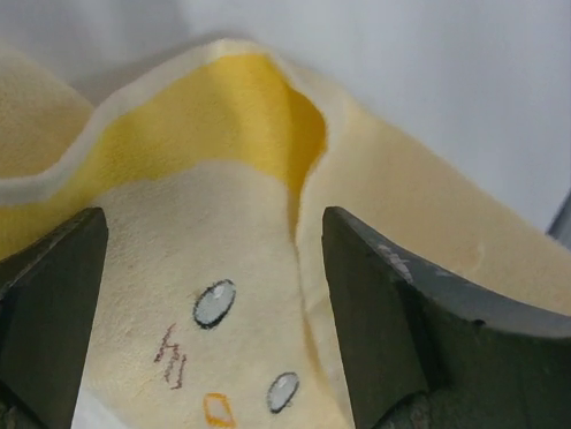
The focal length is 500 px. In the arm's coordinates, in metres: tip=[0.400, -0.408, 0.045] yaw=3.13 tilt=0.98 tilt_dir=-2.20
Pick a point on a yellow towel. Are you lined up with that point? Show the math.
Yellow towel: at (233, 145)
Going straight down, the gripper lands at: (168, 203)
Error right in the picture ≈ 0.028 m
Error up in the picture ≈ 0.016 m
Picture right, in the arm's axes = (cos(yaw), sin(yaw)) = (cos(3.13), sin(3.13)) = (-1.000, 0.012)
Picture up, in the arm's axes = (-sin(yaw), cos(yaw)) = (-0.012, -1.000)
Move = error right × picture right + error up × picture up = 0.028 × (-1.000, 0.012) + 0.016 × (-0.012, -1.000) = (-0.028, -0.016) m
New position = tip + move = (0.400, -0.408) + (-0.028, -0.016) = (0.372, -0.424) m
Distance to move = √((-0.028)² + (-0.016)²) = 0.032 m
Lined up (within 0.02 m)? 0.032 ≥ 0.02, so no
